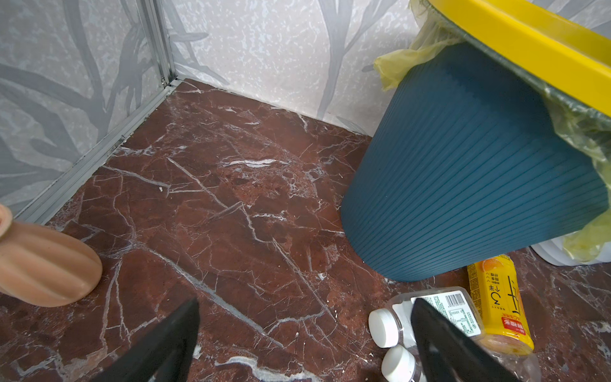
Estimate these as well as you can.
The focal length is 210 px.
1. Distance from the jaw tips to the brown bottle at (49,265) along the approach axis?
~0.083 metres
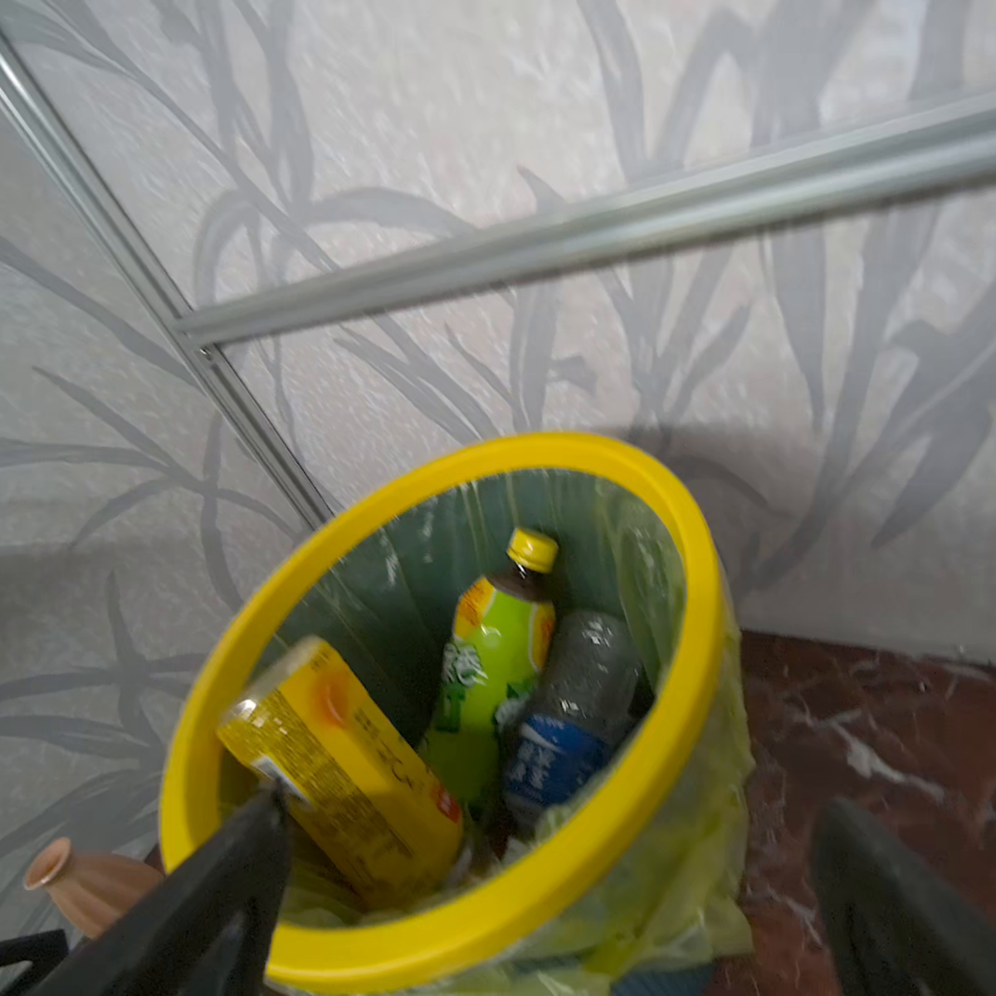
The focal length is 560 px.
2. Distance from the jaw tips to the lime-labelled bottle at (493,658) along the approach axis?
~0.209 metres
